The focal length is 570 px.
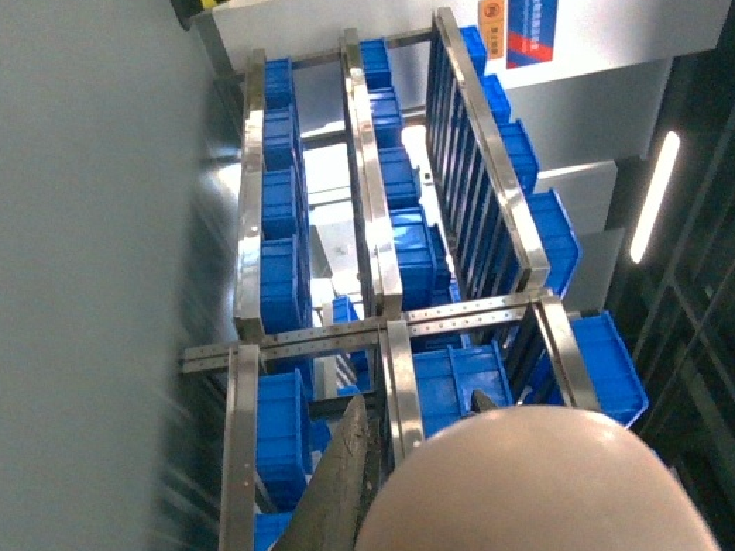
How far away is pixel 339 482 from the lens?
0.087 metres

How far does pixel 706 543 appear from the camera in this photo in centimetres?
7.3

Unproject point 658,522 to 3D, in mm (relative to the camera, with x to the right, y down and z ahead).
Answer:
(37, 32, 72)

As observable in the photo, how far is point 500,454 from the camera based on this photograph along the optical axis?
83 millimetres

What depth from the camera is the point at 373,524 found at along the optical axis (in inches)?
3.22

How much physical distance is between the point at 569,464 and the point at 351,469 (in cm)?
3.3

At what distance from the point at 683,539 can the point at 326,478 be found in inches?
1.93

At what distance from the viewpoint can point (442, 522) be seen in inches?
3.02

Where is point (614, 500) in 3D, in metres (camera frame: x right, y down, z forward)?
(0.033, 0.030, 0.074)

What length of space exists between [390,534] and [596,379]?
192.1 centimetres

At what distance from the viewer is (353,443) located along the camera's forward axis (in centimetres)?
9.3

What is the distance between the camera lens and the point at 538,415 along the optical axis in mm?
88

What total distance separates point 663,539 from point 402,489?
1.37 inches

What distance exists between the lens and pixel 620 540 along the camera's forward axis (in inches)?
2.78
